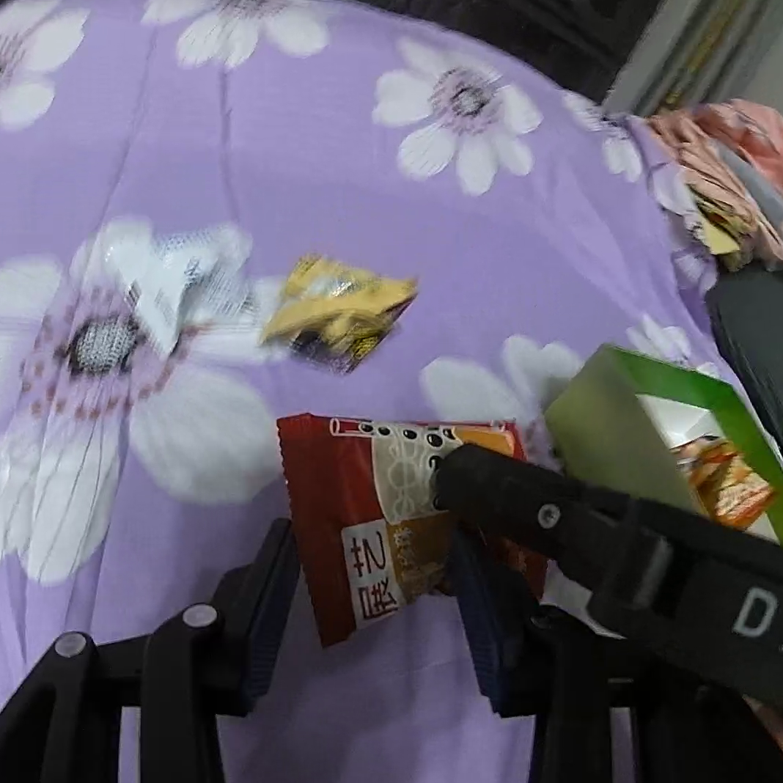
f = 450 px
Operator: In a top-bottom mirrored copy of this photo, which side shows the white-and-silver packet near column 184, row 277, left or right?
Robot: Left.
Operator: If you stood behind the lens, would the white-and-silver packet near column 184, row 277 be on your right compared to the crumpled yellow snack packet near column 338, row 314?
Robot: No.
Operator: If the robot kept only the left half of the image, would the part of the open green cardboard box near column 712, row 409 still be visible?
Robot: No.
